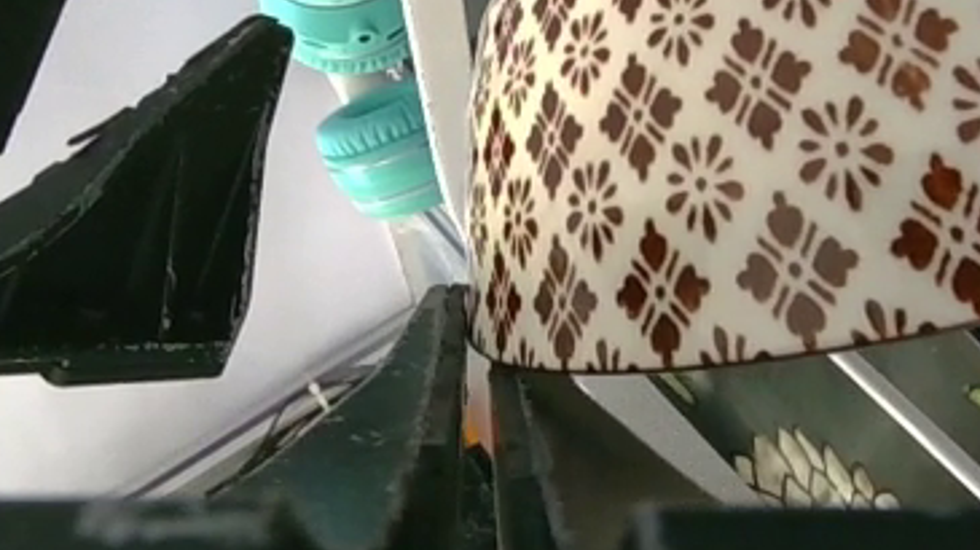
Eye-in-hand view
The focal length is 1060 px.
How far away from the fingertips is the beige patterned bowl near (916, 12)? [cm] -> Roughly 7.7 cm
